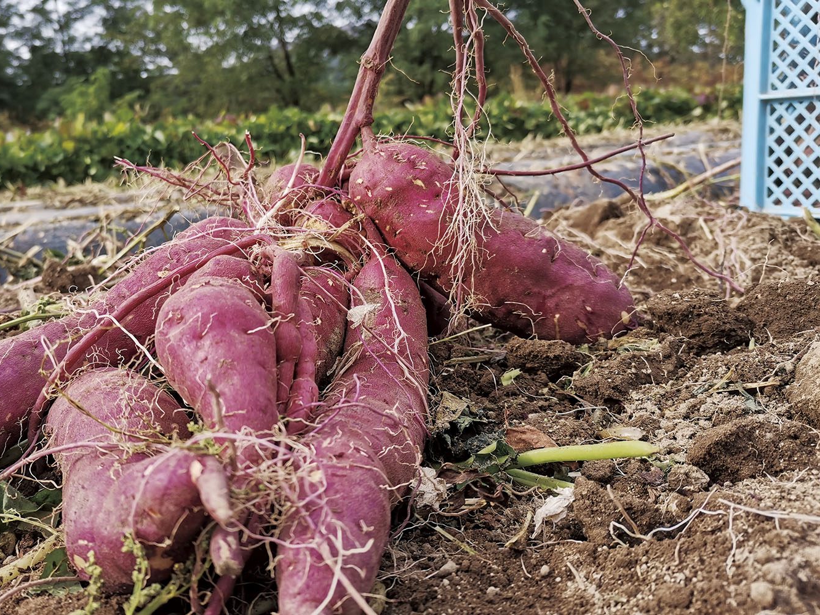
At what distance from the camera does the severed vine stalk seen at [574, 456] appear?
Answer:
Roughly 387 mm
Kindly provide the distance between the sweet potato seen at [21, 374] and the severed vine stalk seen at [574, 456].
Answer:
Roughly 246 mm
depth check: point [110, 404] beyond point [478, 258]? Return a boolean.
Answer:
False
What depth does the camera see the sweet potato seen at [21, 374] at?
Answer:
Roughly 421 mm
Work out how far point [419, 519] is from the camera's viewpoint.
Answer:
Roughly 373 mm
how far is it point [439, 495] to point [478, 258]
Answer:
Roughly 144 mm
